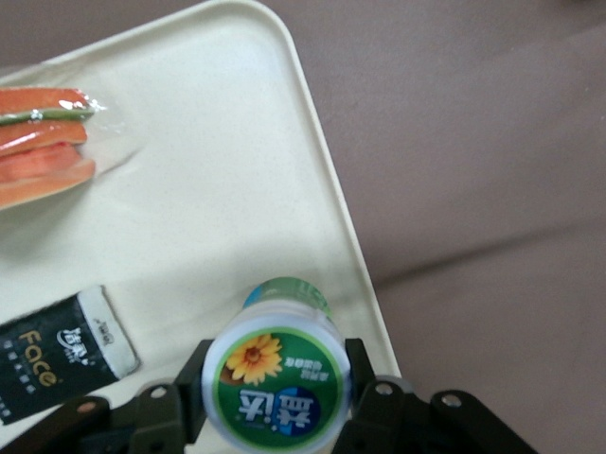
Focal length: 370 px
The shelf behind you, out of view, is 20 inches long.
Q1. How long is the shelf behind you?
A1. 20 inches

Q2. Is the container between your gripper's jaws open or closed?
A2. Closed

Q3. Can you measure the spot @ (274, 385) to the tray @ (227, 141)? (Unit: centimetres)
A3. Approximately 13.6 centimetres.

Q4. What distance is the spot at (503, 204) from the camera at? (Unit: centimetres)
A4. Approximately 20.9 centimetres.

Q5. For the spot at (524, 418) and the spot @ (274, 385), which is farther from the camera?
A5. The spot at (524, 418).

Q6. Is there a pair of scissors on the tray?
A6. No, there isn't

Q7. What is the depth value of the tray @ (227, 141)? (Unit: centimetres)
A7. Approximately 20.7 centimetres.

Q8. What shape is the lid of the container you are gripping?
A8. Round

